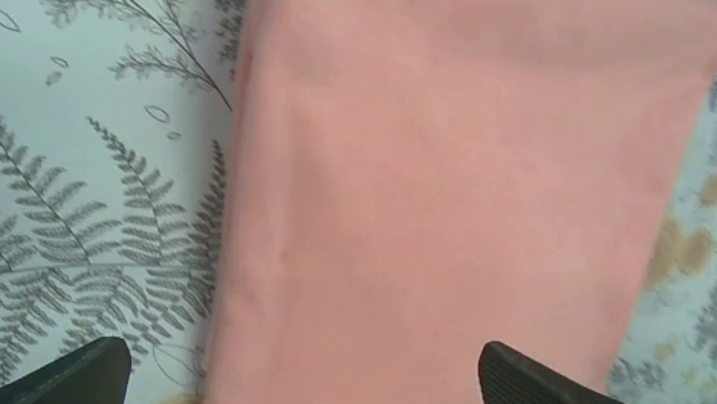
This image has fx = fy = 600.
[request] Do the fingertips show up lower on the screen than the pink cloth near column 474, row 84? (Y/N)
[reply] Y
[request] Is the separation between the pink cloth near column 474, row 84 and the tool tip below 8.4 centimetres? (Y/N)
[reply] N
